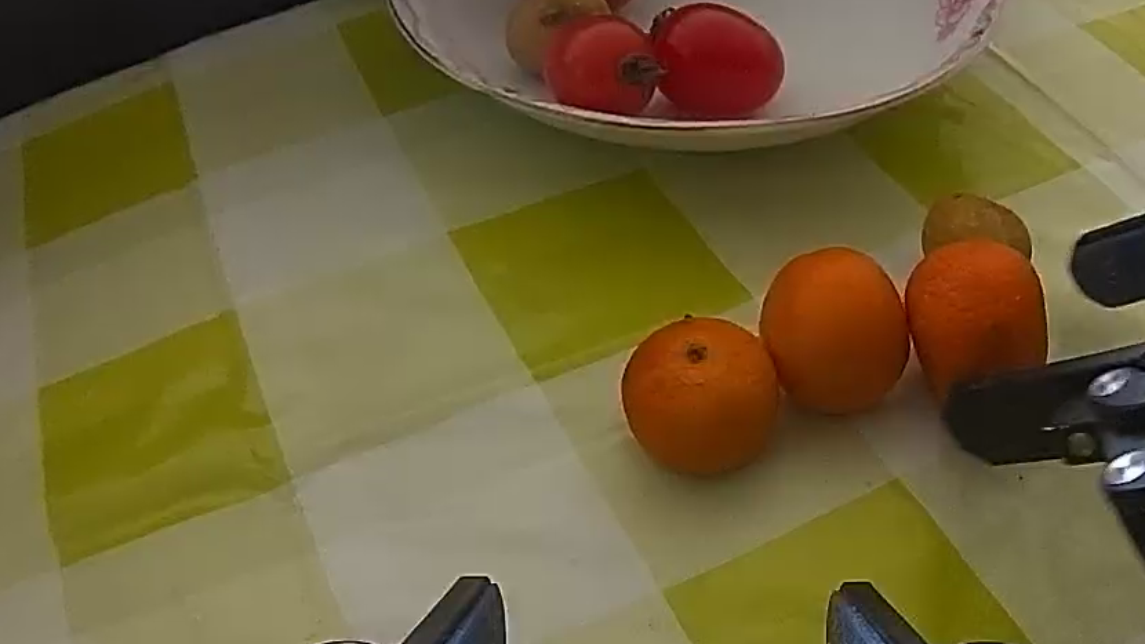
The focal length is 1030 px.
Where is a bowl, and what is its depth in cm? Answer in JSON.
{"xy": [952, 43], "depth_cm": 27.2}
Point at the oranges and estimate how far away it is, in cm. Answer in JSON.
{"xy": [835, 333], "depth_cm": 20.5}
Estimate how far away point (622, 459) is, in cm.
21.1
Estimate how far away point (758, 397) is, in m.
0.199
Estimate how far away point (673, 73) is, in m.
0.260
